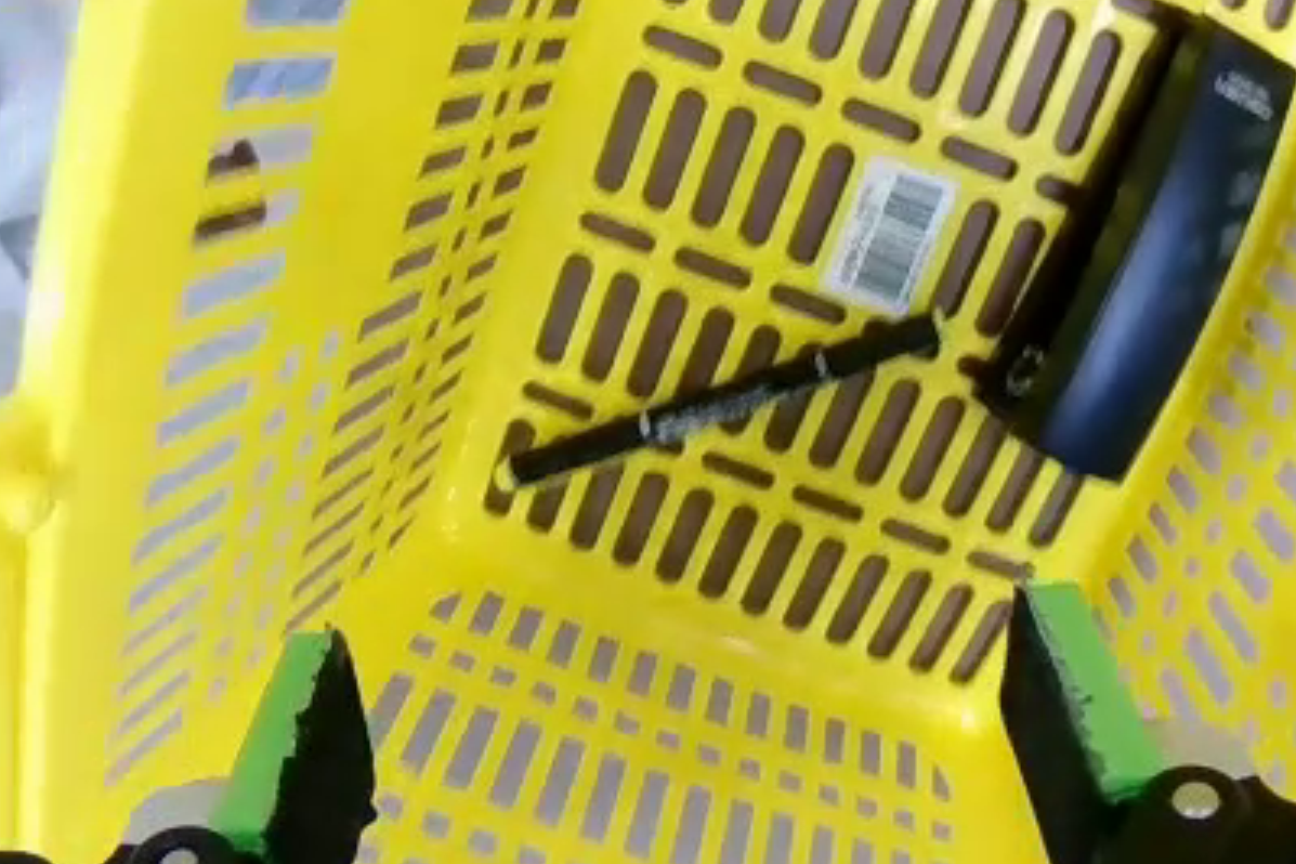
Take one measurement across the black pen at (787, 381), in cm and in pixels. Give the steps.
Real size ≈ 12.8 cm
Endpoints: (510, 479), (939, 328)
Apparent size = √((939 − 510)² + (479 − 328)²) = 455 px
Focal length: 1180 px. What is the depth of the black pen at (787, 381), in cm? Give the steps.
Distance = focal length × real size ÷ apparent size = 1180 × 12.8 ÷ 455 = 33.2 cm
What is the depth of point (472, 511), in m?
0.35
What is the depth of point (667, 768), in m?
0.30
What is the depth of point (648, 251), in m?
0.32
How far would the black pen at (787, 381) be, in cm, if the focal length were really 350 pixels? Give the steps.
Distance = focal length × real size ÷ apparent size = 350 × 12.8 ÷ 455 = 9.8 cm
